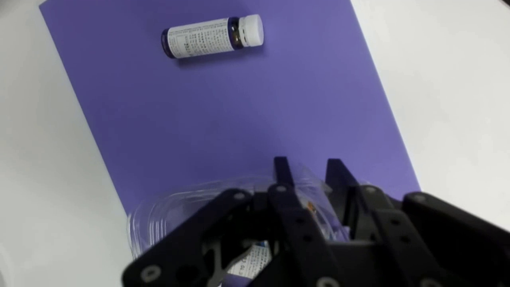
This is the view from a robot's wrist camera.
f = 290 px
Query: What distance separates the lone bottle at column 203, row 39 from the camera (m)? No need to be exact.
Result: Its depth is about 0.22 m.
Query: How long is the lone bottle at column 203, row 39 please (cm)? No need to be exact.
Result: I make the lone bottle at column 203, row 39 about 8 cm.
